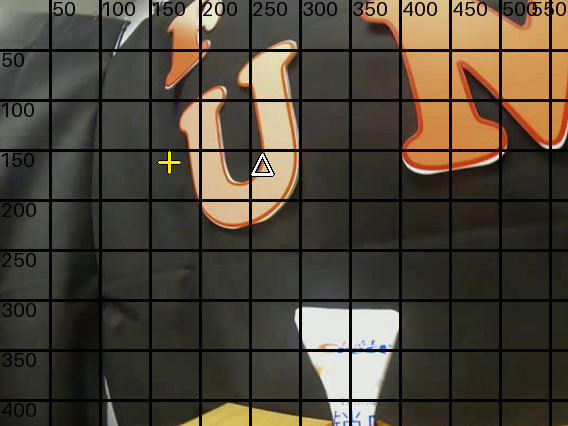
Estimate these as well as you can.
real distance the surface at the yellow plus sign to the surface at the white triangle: 26.9 cm
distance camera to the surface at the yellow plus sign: 67.8 cm
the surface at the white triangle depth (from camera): 51.0 cm
